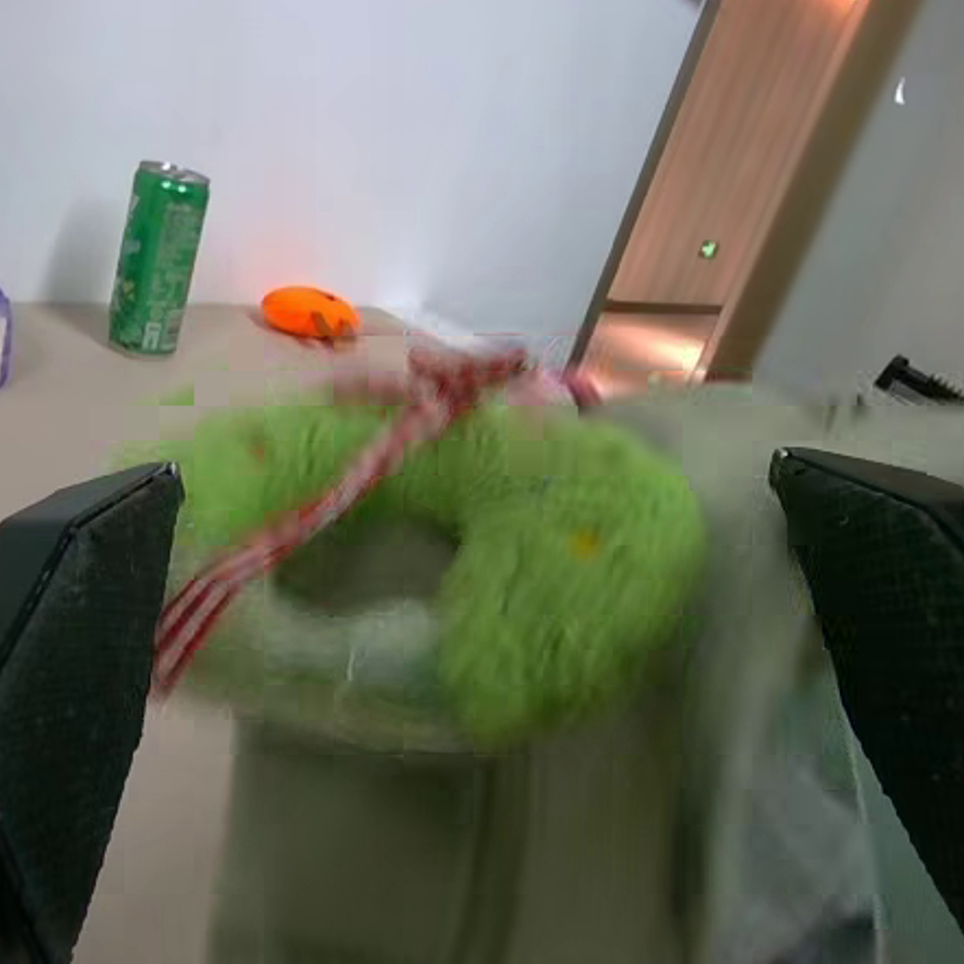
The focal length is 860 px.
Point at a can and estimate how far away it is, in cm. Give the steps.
Location: (169, 206)
Endpoints: (139, 354), (175, 166)
Apparent span = sqrt((175 - 139)^2 + (354 - 166)^2) = 191 px
Actual span: about 14.1 cm
Distance = focal length * actual span / apparent span = 860 * 14.1 / 191 = 63.5 cm
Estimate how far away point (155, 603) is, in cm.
9.1
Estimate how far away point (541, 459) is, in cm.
10.9
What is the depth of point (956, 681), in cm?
7.0
